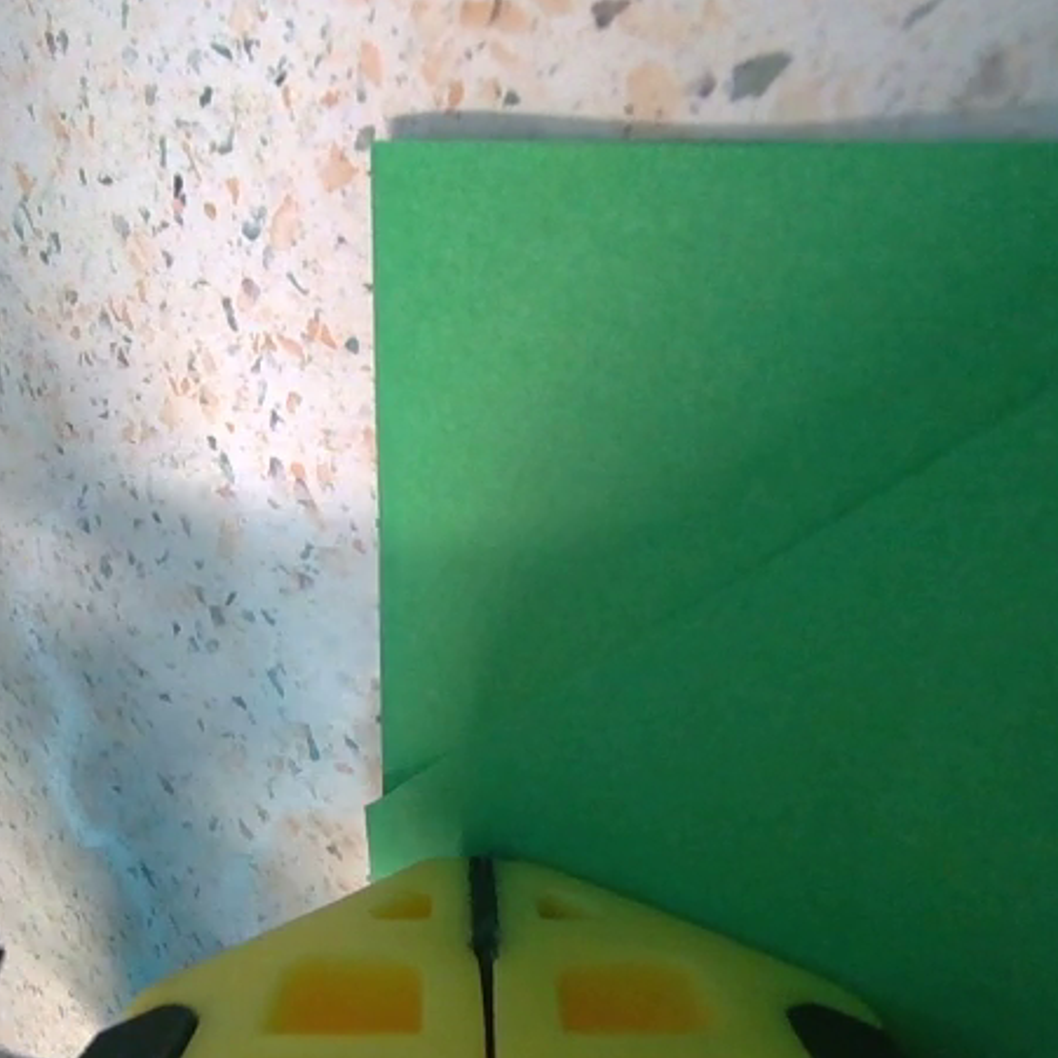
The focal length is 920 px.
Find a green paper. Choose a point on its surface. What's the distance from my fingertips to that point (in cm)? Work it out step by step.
Where the fingertips would meet: at (490, 906), depth ≈ 9.3 cm
Green paper: at (805, 460), depth ≈ 5.7 cm
Forward = object depth − fingertip depth = 5.7 − 9.3 = -3.6 cm
Right of the fingertips ≈ 1.9 cm
Down from the fingertips ≈ -4.1 cm
Distance = √(forward² + right² + down²) = √((-3.6)² + 1.9² + (-4.1)²) = 5.8 cm
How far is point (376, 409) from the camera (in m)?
0.08
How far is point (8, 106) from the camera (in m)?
0.12
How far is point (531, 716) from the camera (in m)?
0.08
